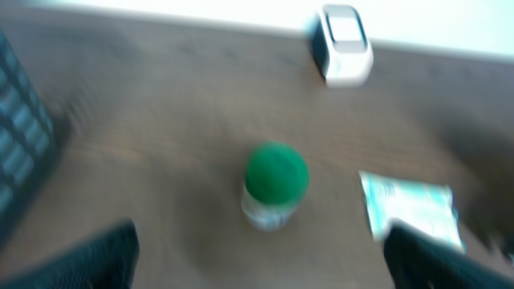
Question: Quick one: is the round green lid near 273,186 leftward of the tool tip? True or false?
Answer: false

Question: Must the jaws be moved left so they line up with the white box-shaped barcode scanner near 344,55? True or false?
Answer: false

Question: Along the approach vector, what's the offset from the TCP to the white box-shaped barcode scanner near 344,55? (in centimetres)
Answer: 40.8 cm

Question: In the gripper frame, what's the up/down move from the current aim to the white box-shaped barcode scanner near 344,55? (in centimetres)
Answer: up 1.2 cm

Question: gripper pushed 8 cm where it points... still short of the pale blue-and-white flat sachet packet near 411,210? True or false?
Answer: true

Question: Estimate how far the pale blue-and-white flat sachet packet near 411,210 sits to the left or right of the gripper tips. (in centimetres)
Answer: right 20.1 cm

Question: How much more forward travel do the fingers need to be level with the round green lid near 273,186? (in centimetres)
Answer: 14.7 cm

